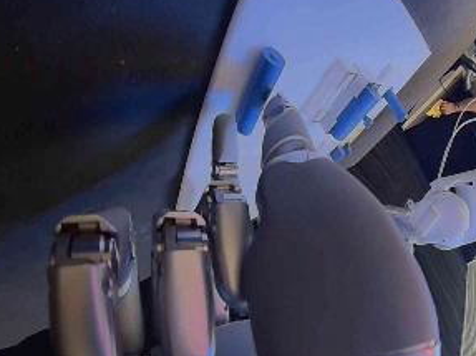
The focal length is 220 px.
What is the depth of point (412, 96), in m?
0.490
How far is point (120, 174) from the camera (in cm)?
12.6
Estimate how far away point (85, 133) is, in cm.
8.8
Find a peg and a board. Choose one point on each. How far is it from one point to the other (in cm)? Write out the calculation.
Peg: at (257, 90), depth ≈ 12.2 cm
Board: at (310, 9), depth ≈ 11.2 cm
Offset across the image ≈ 4.9 cm
Depth offset = 12.2 - 11.2 = 1.0 cm
Straight-line distance = √(offset across the image² + depth offset²) = √(4.9² + 1.0²) = 5.0 cm
